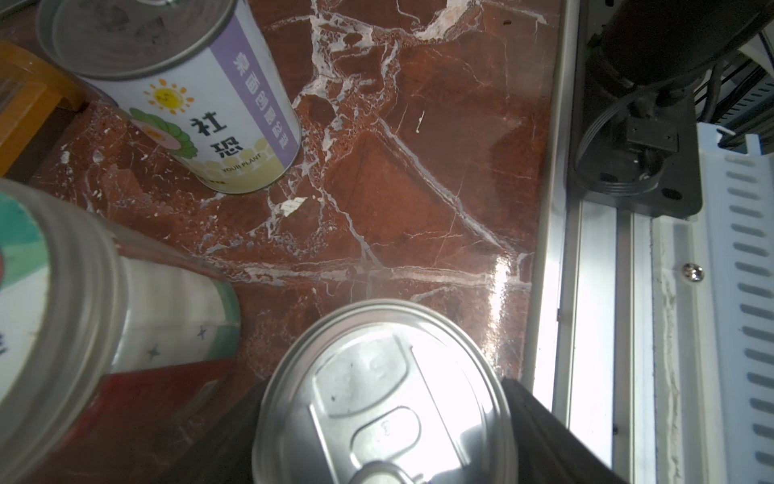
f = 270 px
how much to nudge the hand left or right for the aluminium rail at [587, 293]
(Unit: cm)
11.3 centimeters to the right, approximately.
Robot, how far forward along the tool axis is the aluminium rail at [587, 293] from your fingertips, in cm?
6.0 centimeters forward.
